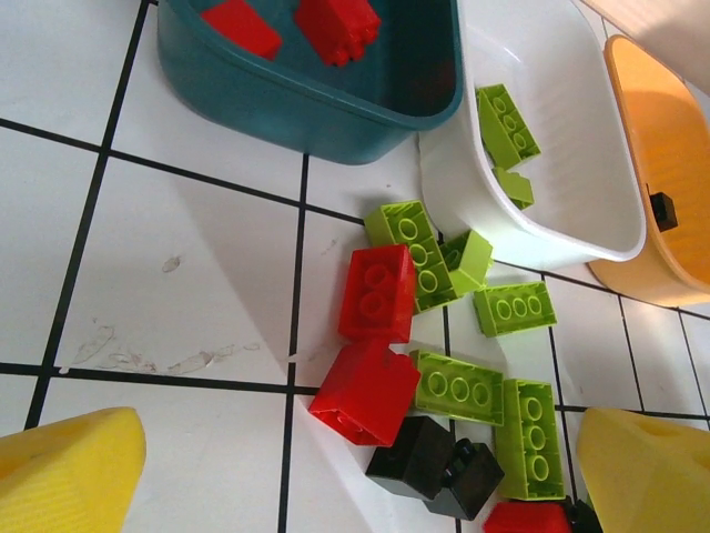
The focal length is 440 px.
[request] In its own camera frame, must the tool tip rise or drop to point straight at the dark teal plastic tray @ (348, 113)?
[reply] Up
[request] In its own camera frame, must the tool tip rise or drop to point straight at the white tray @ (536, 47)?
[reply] Up
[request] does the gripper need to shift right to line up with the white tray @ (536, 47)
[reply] Yes
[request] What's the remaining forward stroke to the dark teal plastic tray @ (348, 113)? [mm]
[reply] About 148 millimeters
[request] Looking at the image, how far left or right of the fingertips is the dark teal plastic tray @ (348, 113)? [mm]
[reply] Left 4 millimeters
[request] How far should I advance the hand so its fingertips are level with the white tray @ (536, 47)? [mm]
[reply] About 372 millimeters
